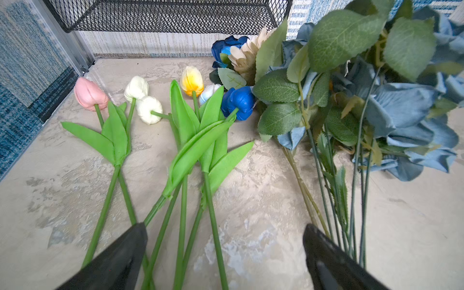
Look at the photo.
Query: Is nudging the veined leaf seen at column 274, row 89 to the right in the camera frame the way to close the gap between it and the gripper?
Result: no
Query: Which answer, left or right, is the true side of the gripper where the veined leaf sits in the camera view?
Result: right
